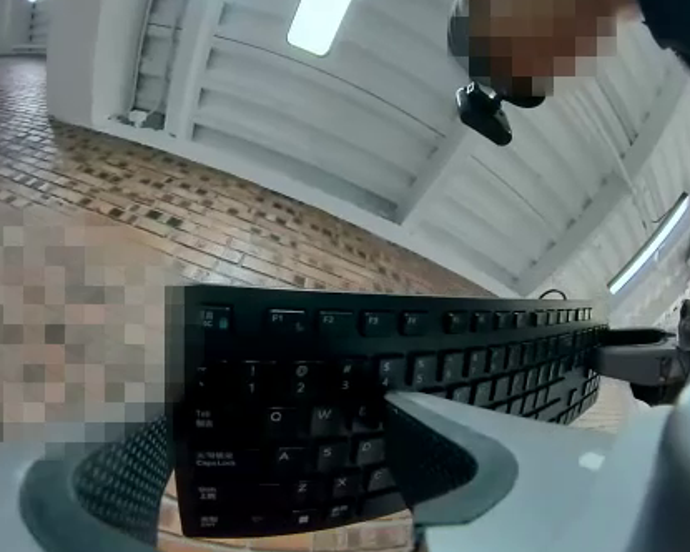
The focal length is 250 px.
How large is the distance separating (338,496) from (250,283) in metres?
0.652

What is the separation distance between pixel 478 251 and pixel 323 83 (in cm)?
170.1

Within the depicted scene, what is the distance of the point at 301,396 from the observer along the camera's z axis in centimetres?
8.5

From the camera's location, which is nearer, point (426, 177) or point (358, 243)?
point (358, 243)

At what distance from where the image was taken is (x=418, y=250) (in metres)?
1.498

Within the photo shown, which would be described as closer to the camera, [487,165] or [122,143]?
[122,143]

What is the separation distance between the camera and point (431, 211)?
1799 mm

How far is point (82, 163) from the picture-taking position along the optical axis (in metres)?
0.598

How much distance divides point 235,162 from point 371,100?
33.32 inches

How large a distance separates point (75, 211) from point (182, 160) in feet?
1.948

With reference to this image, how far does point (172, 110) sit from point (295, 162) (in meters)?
0.793

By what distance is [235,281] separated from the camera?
0.655 metres

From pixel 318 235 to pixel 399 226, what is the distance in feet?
2.475

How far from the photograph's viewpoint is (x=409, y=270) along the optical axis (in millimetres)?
1265

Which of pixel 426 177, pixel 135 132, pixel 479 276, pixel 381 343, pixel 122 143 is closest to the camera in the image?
pixel 381 343

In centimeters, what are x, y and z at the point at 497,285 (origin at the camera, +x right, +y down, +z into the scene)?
(120.2, 7.0, 191.8)

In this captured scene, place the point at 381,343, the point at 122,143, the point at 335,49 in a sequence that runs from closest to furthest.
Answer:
the point at 381,343
the point at 122,143
the point at 335,49

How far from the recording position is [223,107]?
3.954ft

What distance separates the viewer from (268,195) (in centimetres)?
108.9

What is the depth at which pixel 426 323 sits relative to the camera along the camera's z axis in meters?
0.107

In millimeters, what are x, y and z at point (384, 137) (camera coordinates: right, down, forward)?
(267, -832, 1441)

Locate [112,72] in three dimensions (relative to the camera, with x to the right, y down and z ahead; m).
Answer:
(-1.145, -1.116, 0.734)
